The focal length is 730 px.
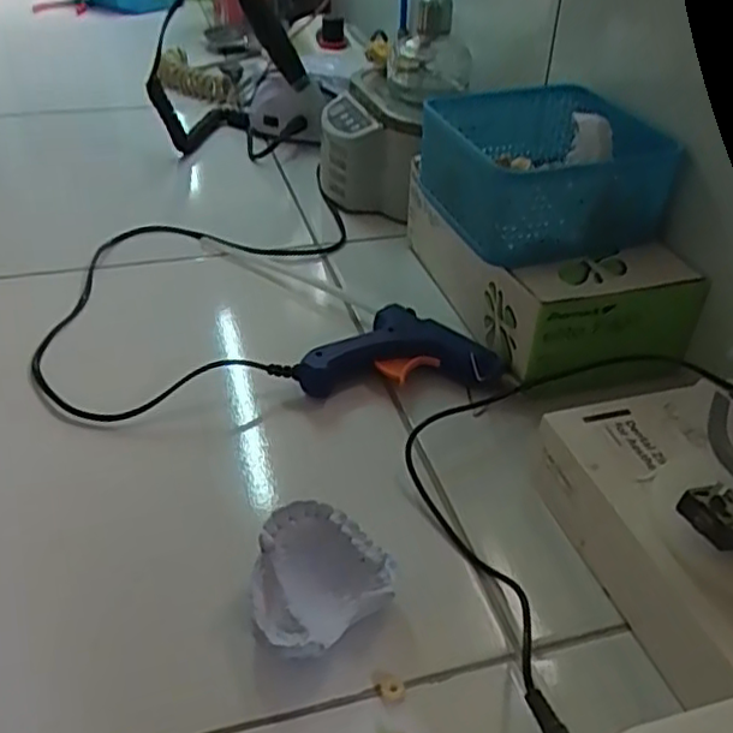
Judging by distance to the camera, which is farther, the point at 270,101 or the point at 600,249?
the point at 270,101

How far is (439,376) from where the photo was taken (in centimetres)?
48.1

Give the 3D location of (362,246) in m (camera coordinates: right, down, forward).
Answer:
(-0.004, -0.106, 0.650)

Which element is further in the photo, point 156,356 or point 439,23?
point 156,356

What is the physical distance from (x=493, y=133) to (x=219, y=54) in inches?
27.93

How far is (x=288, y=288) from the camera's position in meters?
0.667

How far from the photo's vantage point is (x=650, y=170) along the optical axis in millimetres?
452

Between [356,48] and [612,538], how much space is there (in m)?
0.810

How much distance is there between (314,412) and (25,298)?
24.6cm

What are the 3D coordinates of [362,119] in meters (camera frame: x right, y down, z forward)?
(-0.004, -0.223, 0.665)

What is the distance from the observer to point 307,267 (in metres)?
0.647

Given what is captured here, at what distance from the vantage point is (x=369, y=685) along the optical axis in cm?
31.6

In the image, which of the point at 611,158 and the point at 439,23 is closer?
the point at 611,158

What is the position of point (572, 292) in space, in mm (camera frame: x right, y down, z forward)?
(123, -44, 437)

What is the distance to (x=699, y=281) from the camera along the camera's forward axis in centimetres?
44.9

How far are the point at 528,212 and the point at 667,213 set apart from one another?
107mm

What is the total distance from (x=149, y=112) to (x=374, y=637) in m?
0.819

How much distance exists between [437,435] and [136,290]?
0.339m

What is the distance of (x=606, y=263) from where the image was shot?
1.530 ft

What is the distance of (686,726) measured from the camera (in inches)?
9.21

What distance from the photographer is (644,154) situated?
0.443 m

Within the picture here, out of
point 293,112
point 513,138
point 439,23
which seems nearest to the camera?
point 513,138

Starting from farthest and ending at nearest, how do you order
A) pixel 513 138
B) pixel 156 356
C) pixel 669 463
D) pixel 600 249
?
pixel 156 356 > pixel 513 138 > pixel 600 249 > pixel 669 463
